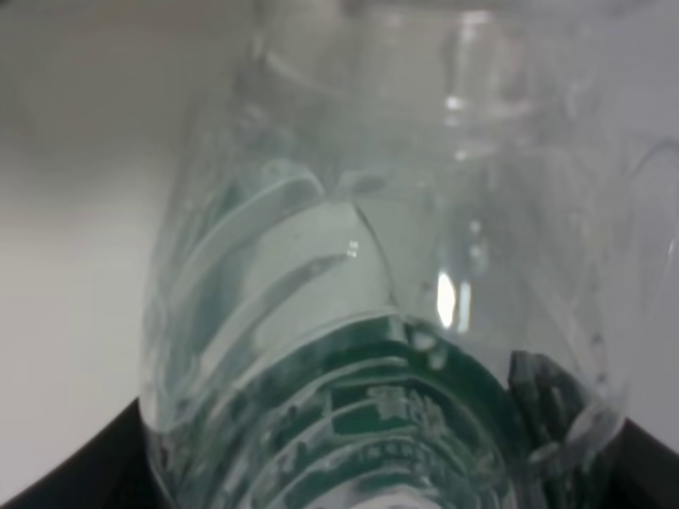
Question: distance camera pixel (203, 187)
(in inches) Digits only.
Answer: 8.4

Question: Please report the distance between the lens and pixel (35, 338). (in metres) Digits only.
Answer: 0.184

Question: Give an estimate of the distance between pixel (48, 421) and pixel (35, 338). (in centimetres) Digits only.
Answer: 2.8

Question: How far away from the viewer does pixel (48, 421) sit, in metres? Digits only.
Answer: 0.194

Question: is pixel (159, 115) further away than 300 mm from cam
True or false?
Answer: False

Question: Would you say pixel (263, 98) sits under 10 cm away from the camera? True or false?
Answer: False

